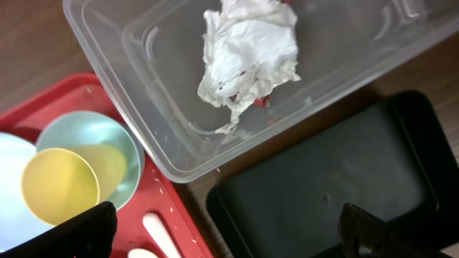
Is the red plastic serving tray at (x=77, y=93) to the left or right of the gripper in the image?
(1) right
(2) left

2

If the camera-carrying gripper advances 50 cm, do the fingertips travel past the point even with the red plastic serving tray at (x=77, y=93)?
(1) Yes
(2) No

1

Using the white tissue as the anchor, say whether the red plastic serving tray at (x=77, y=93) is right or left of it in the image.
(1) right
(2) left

2

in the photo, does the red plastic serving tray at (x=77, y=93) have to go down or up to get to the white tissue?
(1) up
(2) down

1

